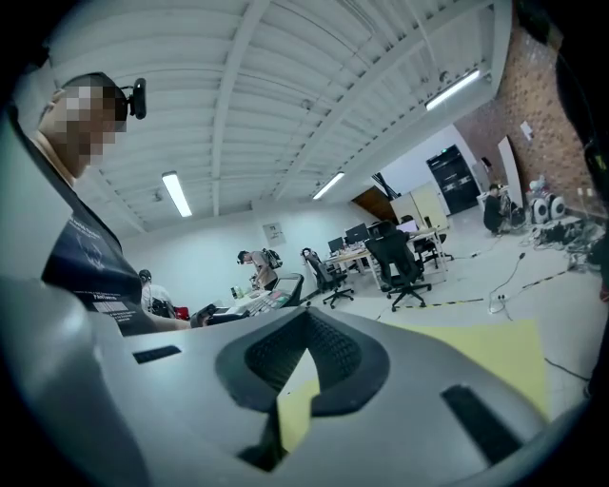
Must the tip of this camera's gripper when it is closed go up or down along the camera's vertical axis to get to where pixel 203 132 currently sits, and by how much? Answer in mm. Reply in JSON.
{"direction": "up", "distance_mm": 1398}

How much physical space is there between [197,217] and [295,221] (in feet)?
8.426

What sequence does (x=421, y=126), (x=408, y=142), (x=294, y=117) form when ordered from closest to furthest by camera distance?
(x=294, y=117) < (x=421, y=126) < (x=408, y=142)

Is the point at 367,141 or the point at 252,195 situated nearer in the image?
the point at 367,141

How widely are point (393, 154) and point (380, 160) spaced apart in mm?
371

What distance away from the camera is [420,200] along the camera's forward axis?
435.8 cm

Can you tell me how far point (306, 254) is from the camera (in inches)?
114.41

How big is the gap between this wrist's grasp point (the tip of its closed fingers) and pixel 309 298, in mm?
3720

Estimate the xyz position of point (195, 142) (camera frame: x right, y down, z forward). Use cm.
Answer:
(-142.6, -128.3, 138.1)

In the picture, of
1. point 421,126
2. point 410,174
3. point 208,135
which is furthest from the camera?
point 410,174

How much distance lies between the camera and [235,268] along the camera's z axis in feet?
9.982

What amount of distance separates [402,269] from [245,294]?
2.786m

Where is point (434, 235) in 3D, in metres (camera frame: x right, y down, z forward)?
(1.755, -0.072, 1.570)

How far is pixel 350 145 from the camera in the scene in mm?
2719

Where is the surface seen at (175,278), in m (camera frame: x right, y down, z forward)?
(-2.707, 0.786, 2.355)

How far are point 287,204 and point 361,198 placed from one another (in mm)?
3596

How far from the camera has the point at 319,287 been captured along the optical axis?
8.979 feet

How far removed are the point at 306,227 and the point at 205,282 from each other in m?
2.995

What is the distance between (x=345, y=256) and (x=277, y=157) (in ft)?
7.875

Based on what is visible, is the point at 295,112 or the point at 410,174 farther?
the point at 410,174

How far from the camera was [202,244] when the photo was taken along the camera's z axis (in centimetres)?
283.4

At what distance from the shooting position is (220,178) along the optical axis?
206.6 cm

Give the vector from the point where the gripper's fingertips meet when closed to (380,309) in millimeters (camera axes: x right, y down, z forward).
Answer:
(1066, 924, 1683)

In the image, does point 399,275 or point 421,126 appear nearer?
point 399,275

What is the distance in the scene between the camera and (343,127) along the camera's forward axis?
2.137 meters

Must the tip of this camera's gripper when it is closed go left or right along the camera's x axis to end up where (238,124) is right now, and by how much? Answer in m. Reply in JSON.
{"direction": "left", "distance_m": 0.849}

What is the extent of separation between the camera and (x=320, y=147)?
8.338 feet
